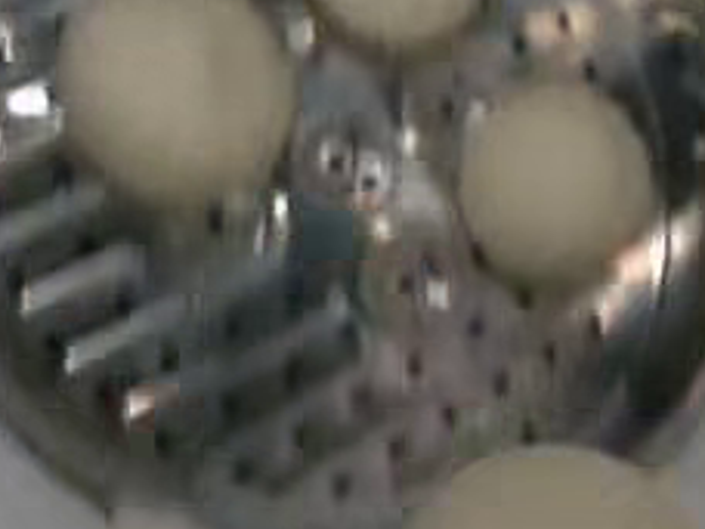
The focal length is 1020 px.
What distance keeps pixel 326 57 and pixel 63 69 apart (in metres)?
0.095

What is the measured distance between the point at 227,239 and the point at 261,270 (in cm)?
1.6

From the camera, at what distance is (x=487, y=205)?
381 millimetres

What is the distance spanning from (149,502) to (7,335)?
0.075 meters

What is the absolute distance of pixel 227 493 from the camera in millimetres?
355

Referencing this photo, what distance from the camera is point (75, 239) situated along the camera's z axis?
14.15 inches

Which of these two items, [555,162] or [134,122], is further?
[555,162]

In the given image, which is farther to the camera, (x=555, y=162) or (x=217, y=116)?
(x=555, y=162)

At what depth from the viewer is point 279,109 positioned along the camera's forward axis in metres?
0.347

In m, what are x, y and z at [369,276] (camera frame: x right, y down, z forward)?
(0.007, 0.005, 0.385)

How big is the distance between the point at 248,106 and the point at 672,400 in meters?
0.169

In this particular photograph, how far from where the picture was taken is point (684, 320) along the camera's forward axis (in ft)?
1.183

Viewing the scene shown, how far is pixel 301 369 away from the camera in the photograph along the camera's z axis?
0.373m

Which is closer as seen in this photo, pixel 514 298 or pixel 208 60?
pixel 208 60

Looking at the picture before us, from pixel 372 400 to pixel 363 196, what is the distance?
0.249 feet

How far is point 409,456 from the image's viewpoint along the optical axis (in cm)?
37.6

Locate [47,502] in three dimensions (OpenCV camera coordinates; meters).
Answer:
(-0.137, 0.109, 0.478)

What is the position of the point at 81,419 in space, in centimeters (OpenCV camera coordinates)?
(-8.4, 5.0, 33.4)

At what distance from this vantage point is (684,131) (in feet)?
1.250

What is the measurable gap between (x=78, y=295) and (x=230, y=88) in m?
0.086

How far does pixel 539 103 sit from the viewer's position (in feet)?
1.263
